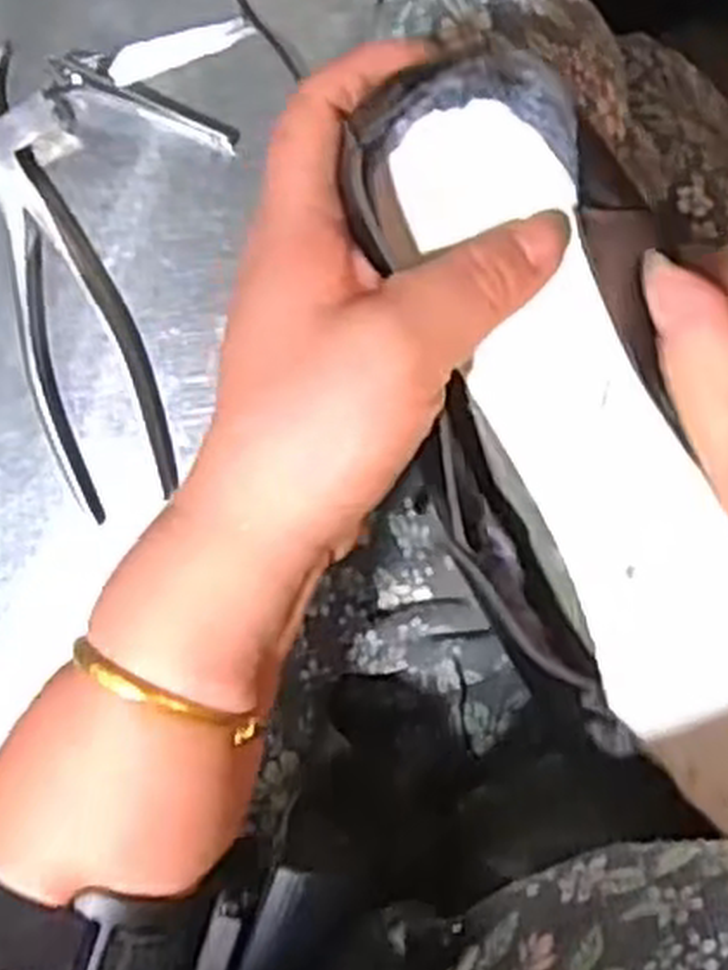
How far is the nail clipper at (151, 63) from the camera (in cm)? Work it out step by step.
Edge pixels: (53, 86), (253, 29)
Actual size: about 8.7 cm
Size in pixels = sqrt((253 - 53)^2 + (86 - 29)^2) = 208 px
Focal length: about 1120 px
Distance = focal length * actual size / size in pixels = 1120 * 8.7 / 208 = 46.8 cm
